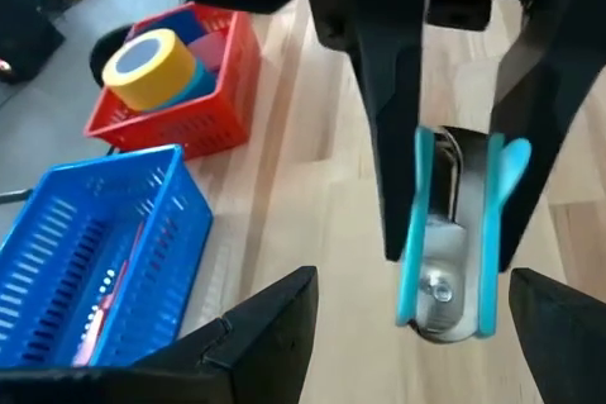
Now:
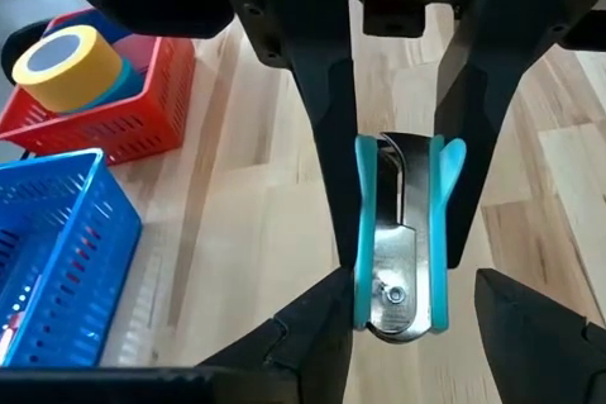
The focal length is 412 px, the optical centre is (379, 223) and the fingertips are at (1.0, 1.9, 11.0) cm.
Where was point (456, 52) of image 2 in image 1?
[525, 49]
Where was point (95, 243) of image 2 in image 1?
[173, 234]
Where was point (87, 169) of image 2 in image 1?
[167, 164]
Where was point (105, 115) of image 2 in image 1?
[181, 113]
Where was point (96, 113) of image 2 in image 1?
[174, 111]
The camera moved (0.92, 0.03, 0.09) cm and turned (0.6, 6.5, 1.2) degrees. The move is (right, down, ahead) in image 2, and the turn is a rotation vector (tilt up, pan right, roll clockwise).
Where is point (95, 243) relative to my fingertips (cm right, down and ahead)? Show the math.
In image 1: (173, 234)
Lens distortion: small, but the parallax is too slight for a reliable depth
Estimated depth ~ 22.9 cm
Right of the camera ~ -16.0 cm
Down from the camera ~ 1.1 cm
From the fingertips = (right, down, depth) - fingertips = (-16.0, 1.1, 22.9) - (1.0, 1.9, 11.0) = (-17.0, -0.8, 11.9) cm
If I closed now, would that point be between the fingertips? no
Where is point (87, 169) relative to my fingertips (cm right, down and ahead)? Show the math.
In image 1: (167, 164)
Lens distortion: small, but the parallax is too slight for a reliable depth
Estimated depth ~ 24.4 cm
Right of the camera ~ -17.6 cm
Down from the camera ~ -3.3 cm
From the fingertips = (right, down, depth) - fingertips = (-17.6, -3.3, 24.4) - (1.0, 1.9, 11.0) = (-18.6, -5.2, 13.4) cm
If I closed now, would that point be between the fingertips? no
